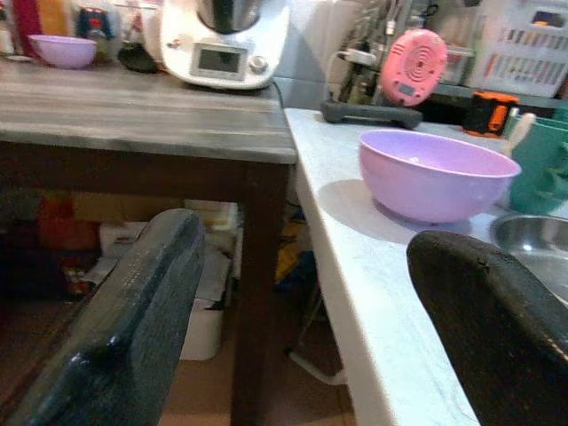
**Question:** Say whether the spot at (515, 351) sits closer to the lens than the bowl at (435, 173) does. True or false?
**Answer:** true

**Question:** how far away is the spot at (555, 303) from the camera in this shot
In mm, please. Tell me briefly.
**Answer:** Along the camera's viewing axis, the spot at (555, 303) is 64mm out.

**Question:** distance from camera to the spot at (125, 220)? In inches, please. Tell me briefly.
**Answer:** The camera is separated from the spot at (125, 220) by 40.6in.

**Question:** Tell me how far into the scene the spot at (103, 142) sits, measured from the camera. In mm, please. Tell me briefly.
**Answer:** The spot at (103, 142) is at a depth of 454mm.

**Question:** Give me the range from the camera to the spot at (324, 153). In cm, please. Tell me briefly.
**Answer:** In camera coordinates, the spot at (324, 153) has a depth of 50.5cm.

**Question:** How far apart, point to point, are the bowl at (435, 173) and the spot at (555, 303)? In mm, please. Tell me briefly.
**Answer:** The vector from the bowl at (435, 173) to the spot at (555, 303) has a length of 223mm.

